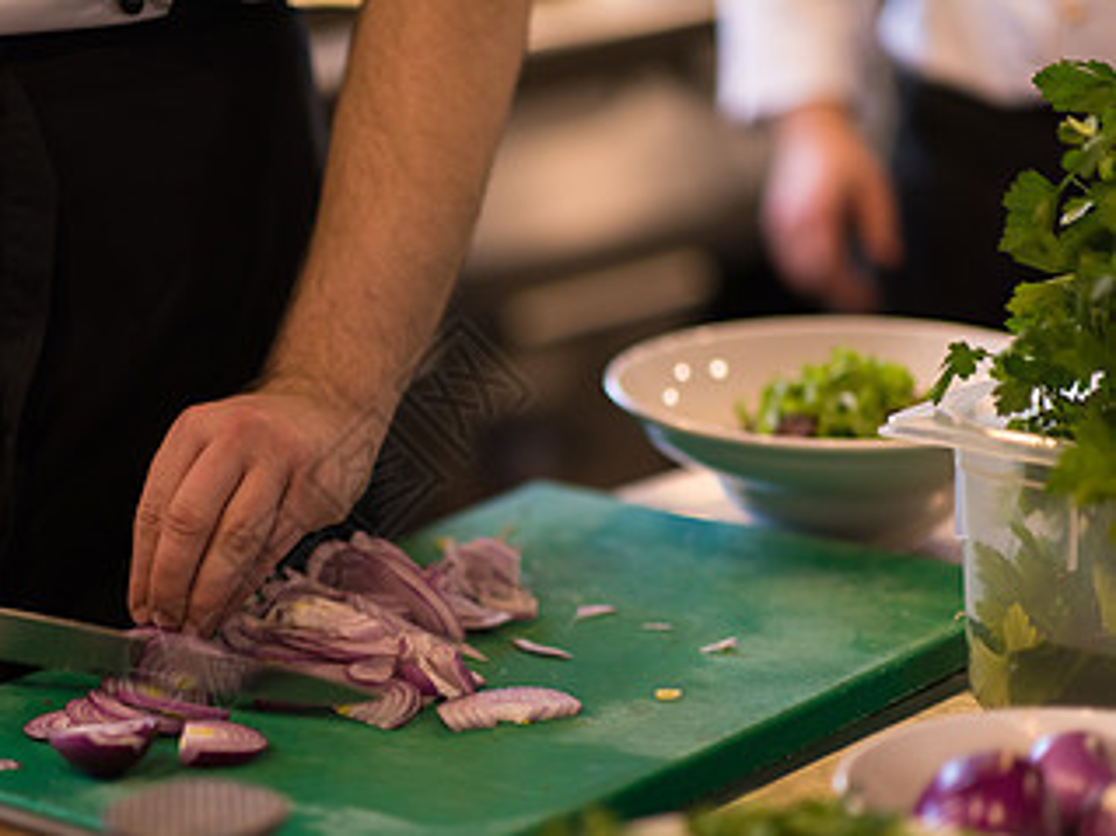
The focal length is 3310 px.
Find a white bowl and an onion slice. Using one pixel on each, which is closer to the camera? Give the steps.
White bowl: at (792, 466), depth: about 191.9 cm
Onion slice: at (505, 708), depth: about 164.5 cm
Depths: 164.5 < 191.9
Answer: onion slice
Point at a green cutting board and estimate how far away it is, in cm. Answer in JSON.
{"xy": [519, 778], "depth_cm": 156.4}
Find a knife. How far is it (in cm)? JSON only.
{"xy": [82, 652], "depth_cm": 164.7}
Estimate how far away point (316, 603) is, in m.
1.734
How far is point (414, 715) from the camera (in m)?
1.655
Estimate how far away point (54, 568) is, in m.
1.899
